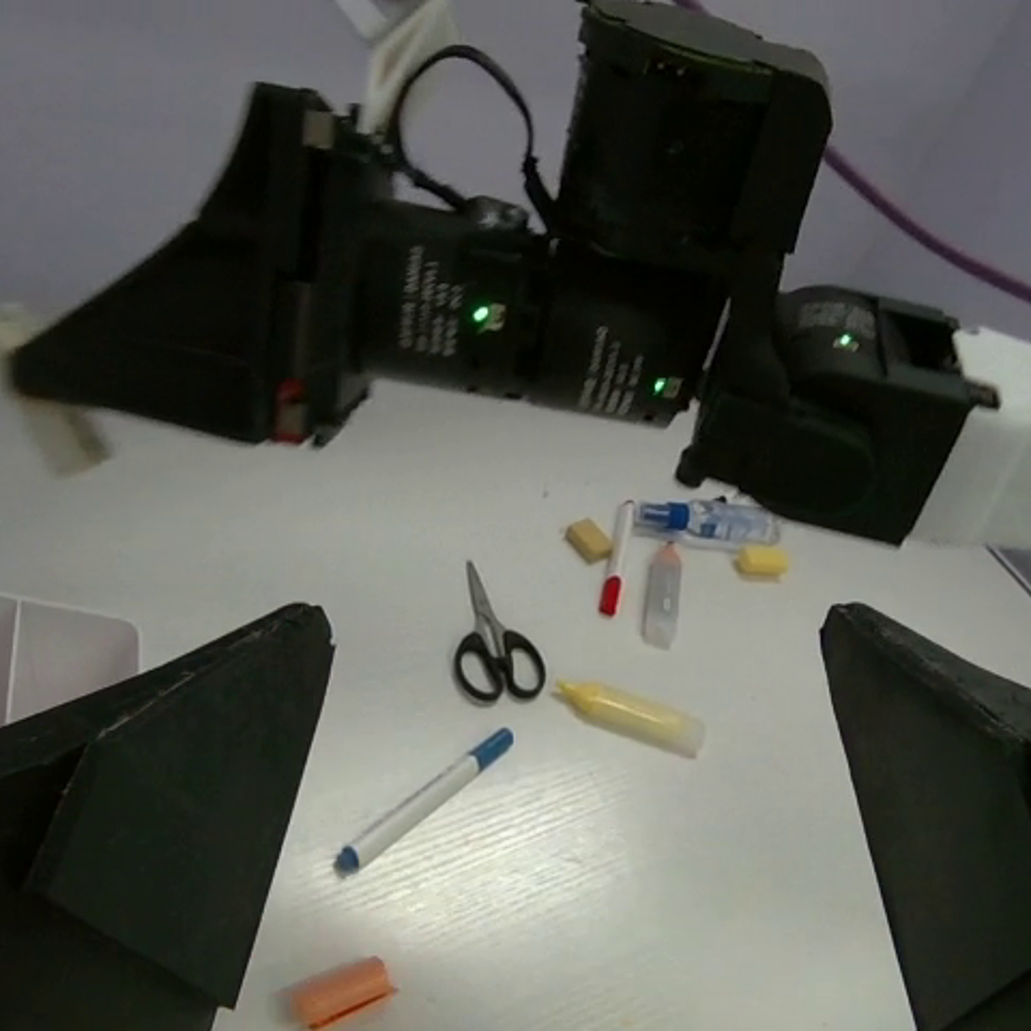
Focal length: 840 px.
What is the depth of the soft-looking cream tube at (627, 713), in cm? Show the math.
Physical size ≈ 10.0 cm
Edges: (559, 689), (702, 740)
Size in pixels = √((702 - 559)² + (740 - 689)²) = 152 px
Distance = focal length × physical size / size in pixels = 840 × 10.0 / 152 = 55.3 cm
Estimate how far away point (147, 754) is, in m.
0.094
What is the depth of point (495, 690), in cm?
52.1
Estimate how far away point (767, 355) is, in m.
0.243
